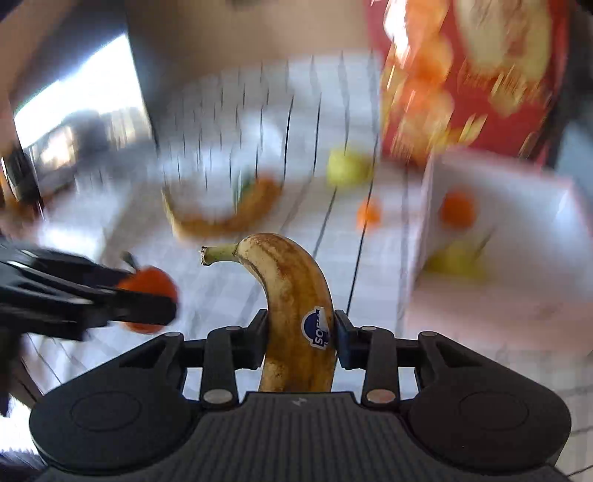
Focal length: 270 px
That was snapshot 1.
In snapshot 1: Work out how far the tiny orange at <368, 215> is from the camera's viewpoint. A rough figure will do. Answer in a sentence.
I'd estimate 294mm.
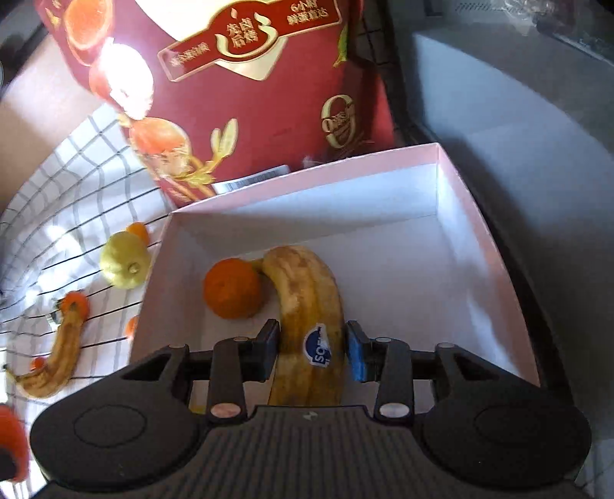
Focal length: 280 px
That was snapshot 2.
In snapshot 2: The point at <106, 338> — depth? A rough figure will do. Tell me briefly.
Somewhere near 243mm.
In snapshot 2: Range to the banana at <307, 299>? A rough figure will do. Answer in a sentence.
I'd estimate 158mm.
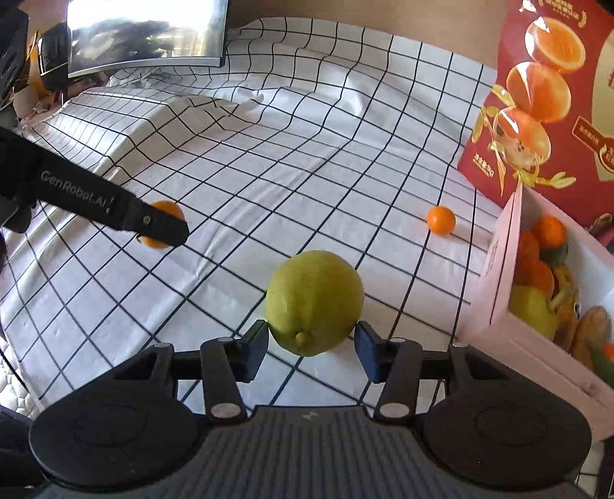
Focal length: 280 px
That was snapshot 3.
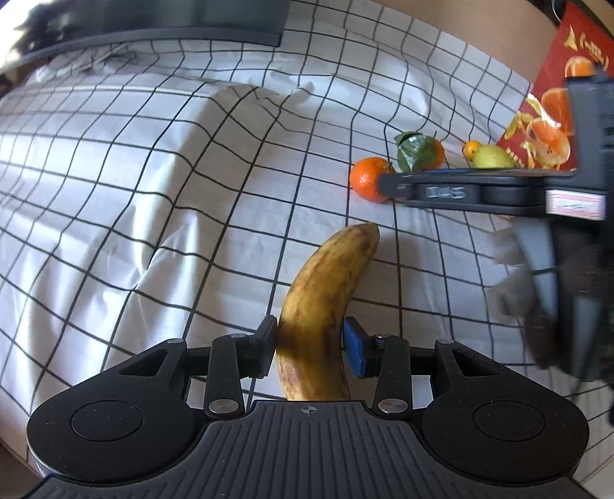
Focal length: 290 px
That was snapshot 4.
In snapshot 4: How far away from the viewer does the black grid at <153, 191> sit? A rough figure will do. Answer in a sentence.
It's about 197mm away.
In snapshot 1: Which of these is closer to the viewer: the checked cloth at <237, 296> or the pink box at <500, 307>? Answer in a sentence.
It looks like the pink box is nearer.
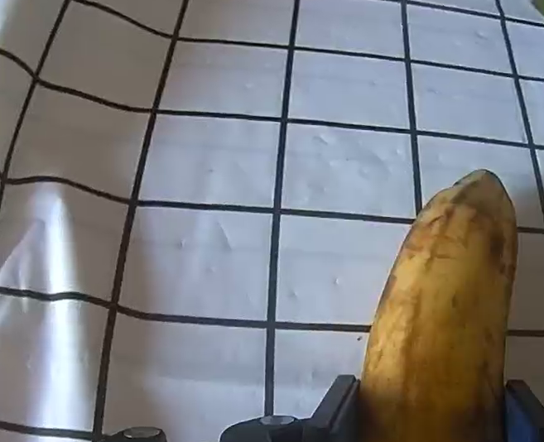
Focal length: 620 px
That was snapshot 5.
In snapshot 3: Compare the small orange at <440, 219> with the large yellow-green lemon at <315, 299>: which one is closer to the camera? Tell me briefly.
The large yellow-green lemon, I think.
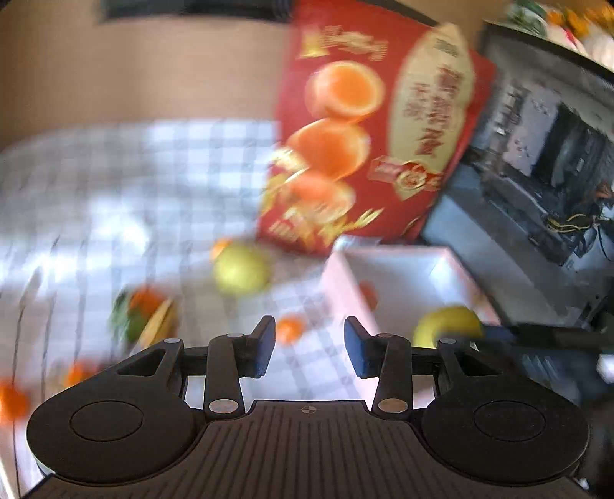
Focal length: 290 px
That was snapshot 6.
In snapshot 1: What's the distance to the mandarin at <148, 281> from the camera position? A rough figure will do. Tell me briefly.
Estimated at 129mm.
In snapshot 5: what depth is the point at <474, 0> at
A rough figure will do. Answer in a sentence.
The camera is 269mm from the point at <474, 0>.
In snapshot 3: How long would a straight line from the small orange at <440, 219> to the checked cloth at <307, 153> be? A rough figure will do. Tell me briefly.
Close to 185mm.
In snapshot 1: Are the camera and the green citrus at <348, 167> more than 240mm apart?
yes
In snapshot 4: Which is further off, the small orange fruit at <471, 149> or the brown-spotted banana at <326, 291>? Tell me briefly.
Probably the small orange fruit.
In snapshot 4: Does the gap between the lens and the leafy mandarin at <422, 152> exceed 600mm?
no
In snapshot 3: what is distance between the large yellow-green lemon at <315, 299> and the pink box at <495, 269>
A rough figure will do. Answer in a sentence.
I'd say 163mm.
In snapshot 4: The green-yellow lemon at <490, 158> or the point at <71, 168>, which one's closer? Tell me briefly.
The point at <71, 168>, by the look of it.
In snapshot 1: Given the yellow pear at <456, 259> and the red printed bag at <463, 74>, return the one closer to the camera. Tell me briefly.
The yellow pear, it seems.
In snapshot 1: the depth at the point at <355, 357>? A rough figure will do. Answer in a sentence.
It's roughly 93mm from the lens.
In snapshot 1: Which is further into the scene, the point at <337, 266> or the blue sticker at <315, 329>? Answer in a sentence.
The point at <337, 266> lies farther out.
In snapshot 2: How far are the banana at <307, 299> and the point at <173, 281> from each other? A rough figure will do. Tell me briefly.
Looks like 96mm.
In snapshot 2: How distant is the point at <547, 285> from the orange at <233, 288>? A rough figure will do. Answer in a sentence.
They're about 182mm apart.
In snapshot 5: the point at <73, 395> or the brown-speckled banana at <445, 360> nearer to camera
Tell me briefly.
The brown-speckled banana at <445, 360>.
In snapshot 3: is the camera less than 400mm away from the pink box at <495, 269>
yes
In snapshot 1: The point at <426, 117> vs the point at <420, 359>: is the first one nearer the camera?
no
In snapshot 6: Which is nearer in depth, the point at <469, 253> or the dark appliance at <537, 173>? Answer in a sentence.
That's the dark appliance at <537, 173>.
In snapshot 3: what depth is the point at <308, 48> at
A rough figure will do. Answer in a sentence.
It's about 388mm away.
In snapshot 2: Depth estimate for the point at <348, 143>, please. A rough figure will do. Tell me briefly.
Roughly 197mm.
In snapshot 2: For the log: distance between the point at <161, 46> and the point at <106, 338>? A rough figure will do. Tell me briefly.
About 281mm.
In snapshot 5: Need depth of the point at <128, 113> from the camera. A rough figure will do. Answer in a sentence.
It's roughly 218mm from the lens.
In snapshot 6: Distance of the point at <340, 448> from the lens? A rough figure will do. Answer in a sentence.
That's 48mm.
